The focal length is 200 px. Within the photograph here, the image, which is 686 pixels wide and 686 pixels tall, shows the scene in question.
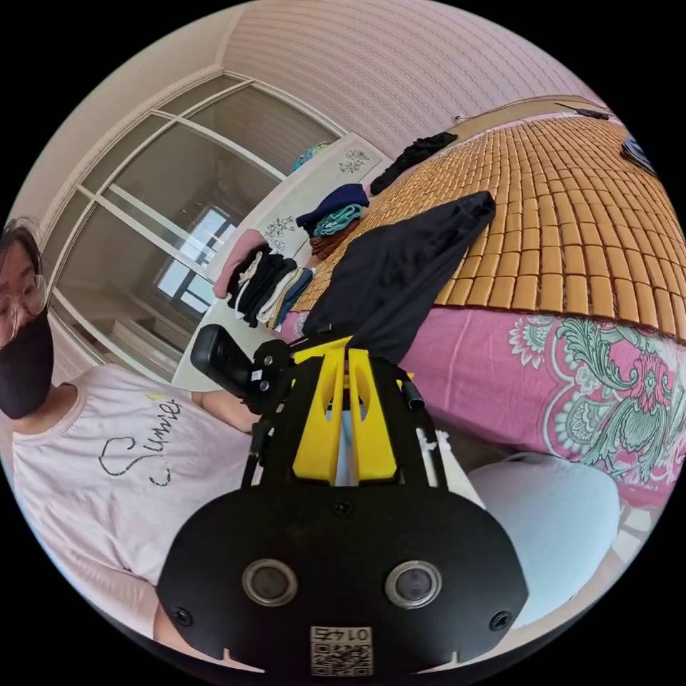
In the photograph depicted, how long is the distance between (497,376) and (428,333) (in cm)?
9.6

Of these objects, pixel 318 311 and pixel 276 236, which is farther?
pixel 276 236

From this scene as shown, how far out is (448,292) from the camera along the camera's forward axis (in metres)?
0.222

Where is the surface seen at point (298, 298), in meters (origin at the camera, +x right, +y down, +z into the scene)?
(-0.197, -0.232, 0.901)

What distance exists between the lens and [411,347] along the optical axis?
234 millimetres

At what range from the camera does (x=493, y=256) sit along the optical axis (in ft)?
0.622

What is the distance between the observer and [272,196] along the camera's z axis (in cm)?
116.0

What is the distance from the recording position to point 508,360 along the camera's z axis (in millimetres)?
137

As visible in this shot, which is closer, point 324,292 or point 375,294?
point 375,294

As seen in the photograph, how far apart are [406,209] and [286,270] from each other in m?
0.534

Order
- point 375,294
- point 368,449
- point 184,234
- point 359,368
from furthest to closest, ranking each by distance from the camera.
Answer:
point 184,234, point 375,294, point 359,368, point 368,449

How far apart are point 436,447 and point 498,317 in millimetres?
165

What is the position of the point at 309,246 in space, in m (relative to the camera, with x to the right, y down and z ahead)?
(-0.228, -0.724, 1.321)

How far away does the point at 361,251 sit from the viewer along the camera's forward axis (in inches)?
17.51

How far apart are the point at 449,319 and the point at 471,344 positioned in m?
0.044

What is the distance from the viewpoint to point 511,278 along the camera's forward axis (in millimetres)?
159

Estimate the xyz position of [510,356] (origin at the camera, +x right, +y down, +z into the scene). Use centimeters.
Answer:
(14.5, 0.7, 13.6)

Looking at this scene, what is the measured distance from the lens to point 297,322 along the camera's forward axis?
69.5 cm

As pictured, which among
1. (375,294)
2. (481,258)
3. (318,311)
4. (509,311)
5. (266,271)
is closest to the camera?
(509,311)

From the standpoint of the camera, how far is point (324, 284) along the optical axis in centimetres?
66.6

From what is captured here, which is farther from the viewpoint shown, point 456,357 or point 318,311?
point 318,311

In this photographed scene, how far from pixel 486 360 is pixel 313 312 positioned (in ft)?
1.459

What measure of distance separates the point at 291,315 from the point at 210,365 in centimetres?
73.0
